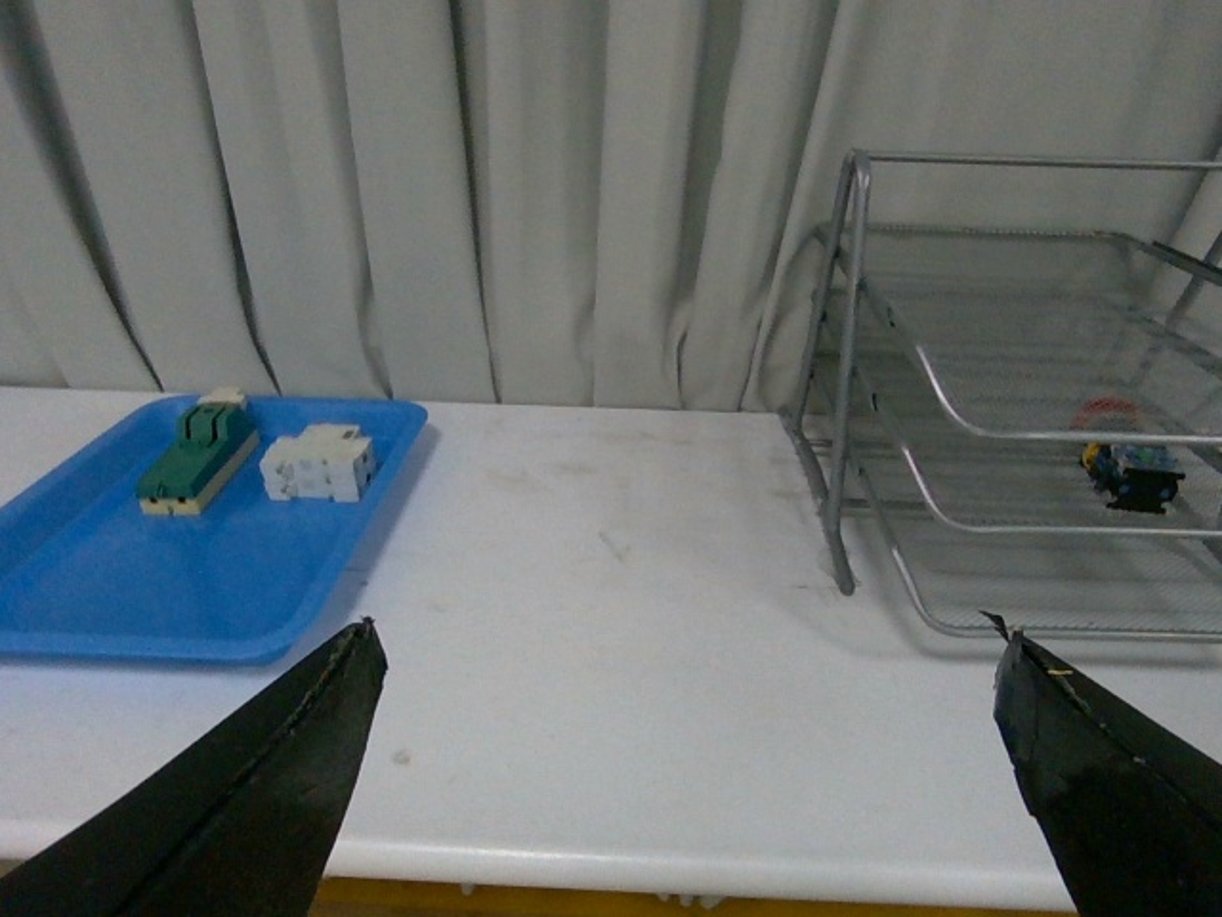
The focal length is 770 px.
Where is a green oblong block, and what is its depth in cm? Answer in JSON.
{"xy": [197, 457], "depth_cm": 59.4}
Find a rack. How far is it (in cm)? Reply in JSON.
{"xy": [841, 383], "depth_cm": 53.7}
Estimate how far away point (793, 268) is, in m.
0.66
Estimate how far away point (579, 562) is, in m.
0.54
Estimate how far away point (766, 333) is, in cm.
69.1
